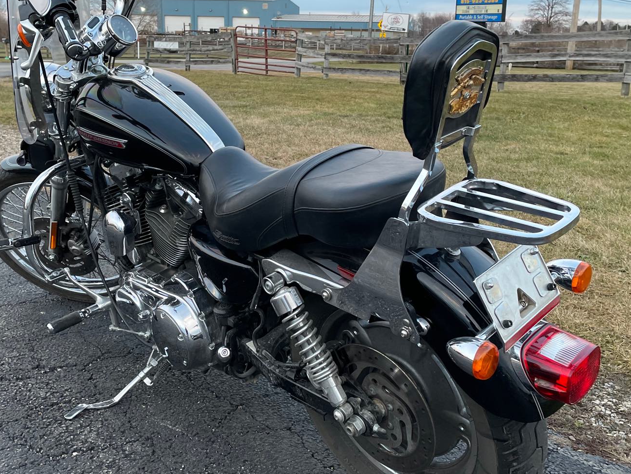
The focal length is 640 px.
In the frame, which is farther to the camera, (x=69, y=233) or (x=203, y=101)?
(x=69, y=233)

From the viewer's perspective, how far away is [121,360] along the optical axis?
3069mm

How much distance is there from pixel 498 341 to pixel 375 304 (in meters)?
0.35

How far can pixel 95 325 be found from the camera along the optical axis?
11.1ft

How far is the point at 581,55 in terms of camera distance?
15642 millimetres

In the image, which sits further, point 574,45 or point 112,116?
point 574,45

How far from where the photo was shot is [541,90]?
1674 centimetres

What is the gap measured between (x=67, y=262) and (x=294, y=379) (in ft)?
5.44

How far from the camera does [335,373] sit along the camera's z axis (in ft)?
6.81

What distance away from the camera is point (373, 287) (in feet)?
5.92

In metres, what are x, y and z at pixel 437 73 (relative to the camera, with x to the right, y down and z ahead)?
(0.30, -0.40, 1.56)

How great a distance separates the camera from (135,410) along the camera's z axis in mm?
2716

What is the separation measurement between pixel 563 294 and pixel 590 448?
144 cm

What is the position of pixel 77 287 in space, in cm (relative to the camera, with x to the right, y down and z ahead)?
(-120, 25, 323)

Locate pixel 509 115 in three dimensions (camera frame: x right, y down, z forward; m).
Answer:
(3.36, -2.10, 11.06)

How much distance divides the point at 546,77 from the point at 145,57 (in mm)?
17518

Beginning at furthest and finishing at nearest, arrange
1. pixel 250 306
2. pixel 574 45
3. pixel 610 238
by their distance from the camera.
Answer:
pixel 574 45, pixel 610 238, pixel 250 306

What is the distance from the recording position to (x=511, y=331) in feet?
5.73

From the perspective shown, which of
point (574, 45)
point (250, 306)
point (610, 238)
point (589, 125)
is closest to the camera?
point (250, 306)

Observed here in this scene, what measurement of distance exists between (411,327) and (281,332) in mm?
669

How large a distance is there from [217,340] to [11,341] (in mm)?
1407

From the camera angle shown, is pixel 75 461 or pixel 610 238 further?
pixel 610 238

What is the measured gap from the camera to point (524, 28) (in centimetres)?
4702
